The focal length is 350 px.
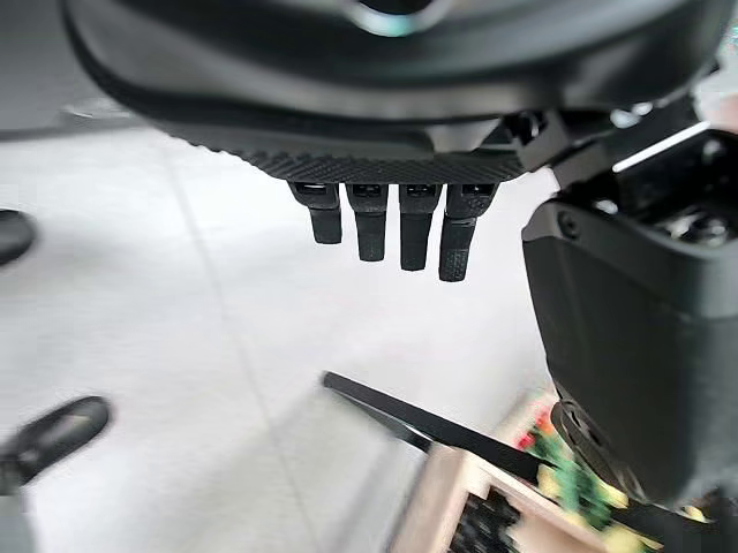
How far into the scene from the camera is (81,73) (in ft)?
0.991

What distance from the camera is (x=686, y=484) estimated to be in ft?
0.237

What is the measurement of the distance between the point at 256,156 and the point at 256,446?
2.197 ft

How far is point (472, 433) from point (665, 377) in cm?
42.6

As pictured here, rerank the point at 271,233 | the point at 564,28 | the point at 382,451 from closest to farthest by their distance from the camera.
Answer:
the point at 564,28 < the point at 271,233 < the point at 382,451

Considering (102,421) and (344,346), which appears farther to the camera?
(344,346)

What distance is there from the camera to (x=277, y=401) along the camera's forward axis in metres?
0.653

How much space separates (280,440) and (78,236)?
0.456 m

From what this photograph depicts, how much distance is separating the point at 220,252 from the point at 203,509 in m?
0.422

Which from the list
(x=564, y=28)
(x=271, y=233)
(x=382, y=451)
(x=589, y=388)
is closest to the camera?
(x=564, y=28)

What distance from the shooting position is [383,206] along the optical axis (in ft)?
0.477

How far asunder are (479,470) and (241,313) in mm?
446

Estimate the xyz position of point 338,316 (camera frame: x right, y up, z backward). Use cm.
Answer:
(-10.3, -5.9, -73.9)

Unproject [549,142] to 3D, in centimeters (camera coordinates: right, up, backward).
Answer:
(2.8, 2.5, -6.1)

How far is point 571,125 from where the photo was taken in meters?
0.056

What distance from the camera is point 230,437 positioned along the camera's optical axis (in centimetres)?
60.0

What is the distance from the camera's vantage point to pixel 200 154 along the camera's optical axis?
55.6 centimetres

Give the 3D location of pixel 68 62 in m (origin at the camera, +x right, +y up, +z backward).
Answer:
(-0.259, 0.183, -0.281)

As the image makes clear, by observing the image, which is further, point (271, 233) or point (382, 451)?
point (382, 451)

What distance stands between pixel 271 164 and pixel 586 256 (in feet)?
0.221

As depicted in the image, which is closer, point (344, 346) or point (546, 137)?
point (546, 137)

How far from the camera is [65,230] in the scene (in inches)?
17.98

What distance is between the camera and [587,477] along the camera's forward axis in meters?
0.354
